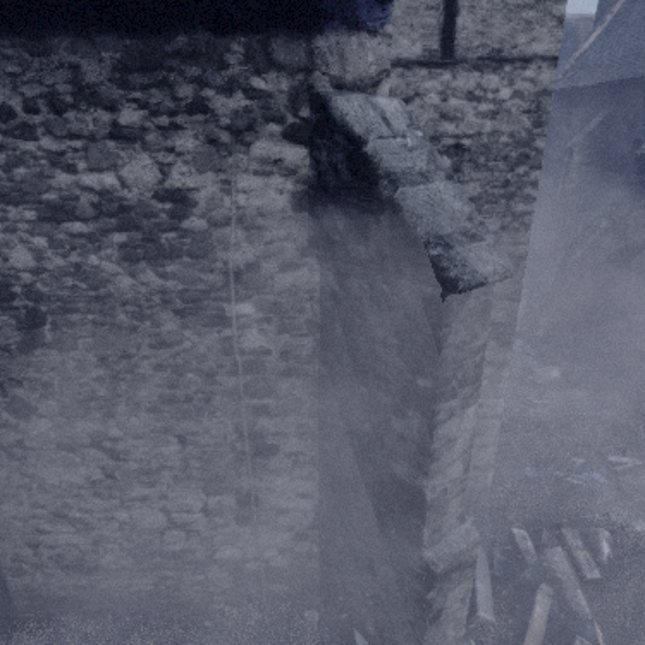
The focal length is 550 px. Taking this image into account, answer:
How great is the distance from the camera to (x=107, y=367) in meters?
5.37

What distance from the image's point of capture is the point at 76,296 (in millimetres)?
5129

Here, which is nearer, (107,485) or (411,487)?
(411,487)

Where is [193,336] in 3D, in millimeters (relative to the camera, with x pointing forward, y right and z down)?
(5361, -1284, 159)

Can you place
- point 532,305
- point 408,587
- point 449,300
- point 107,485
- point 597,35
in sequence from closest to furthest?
point 449,300 < point 408,587 < point 107,485 < point 532,305 < point 597,35

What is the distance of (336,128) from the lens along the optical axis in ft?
15.1

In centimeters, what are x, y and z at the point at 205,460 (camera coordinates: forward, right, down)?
(580, -129, 152)

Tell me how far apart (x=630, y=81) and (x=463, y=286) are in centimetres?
1984

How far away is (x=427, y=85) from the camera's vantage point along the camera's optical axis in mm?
7169

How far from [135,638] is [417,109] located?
287 inches

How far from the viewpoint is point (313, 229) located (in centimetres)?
509

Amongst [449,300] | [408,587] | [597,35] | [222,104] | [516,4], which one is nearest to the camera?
[449,300]

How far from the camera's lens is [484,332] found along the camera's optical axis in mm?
4563

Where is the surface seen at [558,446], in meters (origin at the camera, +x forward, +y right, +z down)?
(10.57, 4.45, 2.42)

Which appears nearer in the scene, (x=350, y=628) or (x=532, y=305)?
(x=350, y=628)

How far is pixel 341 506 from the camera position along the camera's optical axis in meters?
5.77

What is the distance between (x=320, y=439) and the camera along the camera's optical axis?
5806 mm

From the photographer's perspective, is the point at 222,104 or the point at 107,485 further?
the point at 107,485

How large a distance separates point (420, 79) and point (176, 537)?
6.22m

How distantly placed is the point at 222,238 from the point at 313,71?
5.14ft

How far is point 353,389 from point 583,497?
5576 millimetres

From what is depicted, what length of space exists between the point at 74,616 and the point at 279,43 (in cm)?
668

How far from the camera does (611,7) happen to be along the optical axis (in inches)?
982
